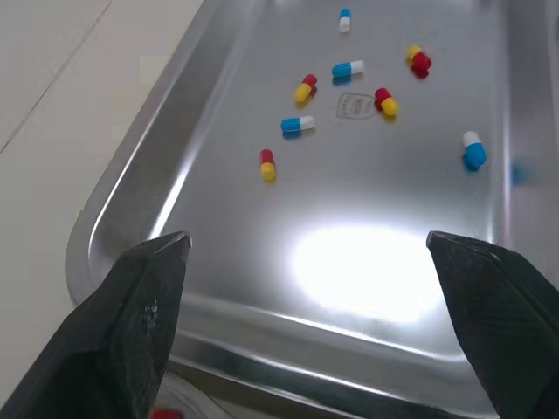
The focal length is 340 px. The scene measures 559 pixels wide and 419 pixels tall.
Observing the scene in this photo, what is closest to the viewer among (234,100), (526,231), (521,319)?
(521,319)

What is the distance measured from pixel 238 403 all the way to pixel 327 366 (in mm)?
36

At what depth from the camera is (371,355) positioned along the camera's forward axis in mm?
137

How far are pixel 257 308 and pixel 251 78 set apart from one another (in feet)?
0.493

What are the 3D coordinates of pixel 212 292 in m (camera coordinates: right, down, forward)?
(-0.032, 0.039, 0.160)

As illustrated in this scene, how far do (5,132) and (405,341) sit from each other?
28.8 cm

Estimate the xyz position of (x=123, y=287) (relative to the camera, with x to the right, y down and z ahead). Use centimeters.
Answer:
(-3.0, 1.5, 6.5)

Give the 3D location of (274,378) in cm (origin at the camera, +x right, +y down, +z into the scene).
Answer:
(-0.3, 5.8, 11.8)

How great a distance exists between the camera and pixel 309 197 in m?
0.178

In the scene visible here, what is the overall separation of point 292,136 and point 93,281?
0.412ft

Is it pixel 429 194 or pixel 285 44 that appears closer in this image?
pixel 429 194

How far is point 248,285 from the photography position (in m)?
0.160

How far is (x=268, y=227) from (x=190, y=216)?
43mm

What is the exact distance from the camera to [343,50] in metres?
0.226

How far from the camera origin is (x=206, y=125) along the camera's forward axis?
0.685 ft

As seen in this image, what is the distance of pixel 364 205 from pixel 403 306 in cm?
5.2

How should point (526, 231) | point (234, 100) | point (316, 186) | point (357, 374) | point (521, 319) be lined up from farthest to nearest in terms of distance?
point (234, 100)
point (316, 186)
point (526, 231)
point (357, 374)
point (521, 319)

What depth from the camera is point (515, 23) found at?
203 mm

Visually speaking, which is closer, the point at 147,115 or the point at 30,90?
the point at 147,115

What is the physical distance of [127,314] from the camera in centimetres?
6.1

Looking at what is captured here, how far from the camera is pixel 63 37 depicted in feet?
0.928

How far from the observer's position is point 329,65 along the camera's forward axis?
0.728ft

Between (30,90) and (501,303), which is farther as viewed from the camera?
(30,90)
